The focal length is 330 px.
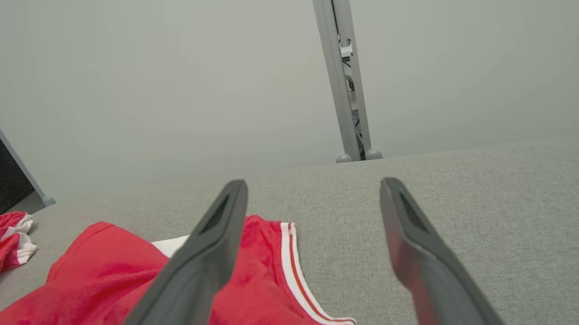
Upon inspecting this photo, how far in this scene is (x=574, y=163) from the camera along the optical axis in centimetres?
35.9

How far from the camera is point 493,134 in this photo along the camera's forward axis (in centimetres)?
69.6

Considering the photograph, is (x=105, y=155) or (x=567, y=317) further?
(x=105, y=155)

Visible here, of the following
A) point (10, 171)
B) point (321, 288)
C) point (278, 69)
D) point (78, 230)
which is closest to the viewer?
point (321, 288)

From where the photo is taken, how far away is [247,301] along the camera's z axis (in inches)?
9.60

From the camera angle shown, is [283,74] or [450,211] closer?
[450,211]

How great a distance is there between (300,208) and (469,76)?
49.5 cm

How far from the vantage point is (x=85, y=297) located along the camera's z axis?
305 mm

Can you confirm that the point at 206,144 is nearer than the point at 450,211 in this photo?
No

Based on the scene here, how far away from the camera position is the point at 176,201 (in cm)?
51.1

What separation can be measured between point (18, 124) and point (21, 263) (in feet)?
2.18

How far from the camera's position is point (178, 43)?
74.3 centimetres

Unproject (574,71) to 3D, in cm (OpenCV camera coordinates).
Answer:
(55.8, -17.8, 59.6)

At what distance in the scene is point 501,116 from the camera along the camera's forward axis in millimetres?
673

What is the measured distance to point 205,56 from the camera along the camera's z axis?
0.74m

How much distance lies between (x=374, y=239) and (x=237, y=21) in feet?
1.86

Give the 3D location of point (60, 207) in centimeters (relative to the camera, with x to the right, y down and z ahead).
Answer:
(-42.6, 8.5, 63.3)

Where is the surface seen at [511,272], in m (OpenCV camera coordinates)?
(0.178, 0.089, 0.252)

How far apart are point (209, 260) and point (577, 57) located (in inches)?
31.33

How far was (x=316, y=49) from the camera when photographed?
0.69 m

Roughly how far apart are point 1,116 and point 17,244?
0.67m

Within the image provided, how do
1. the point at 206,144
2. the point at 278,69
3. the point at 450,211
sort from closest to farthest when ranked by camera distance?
the point at 450,211, the point at 278,69, the point at 206,144

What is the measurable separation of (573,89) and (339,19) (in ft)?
1.61
